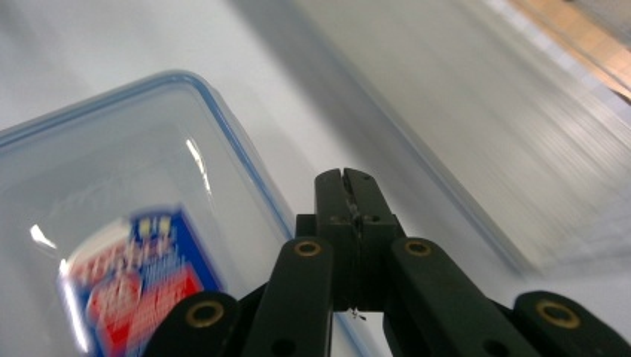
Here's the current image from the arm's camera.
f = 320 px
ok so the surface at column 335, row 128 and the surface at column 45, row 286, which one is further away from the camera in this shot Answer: The surface at column 335, row 128.
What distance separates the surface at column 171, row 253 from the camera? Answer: 7.8 inches.
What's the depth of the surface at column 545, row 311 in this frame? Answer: 2.2 inches.
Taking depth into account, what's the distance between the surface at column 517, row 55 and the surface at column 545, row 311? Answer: 12.1 inches.
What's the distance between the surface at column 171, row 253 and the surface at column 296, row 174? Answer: 3.7 inches.
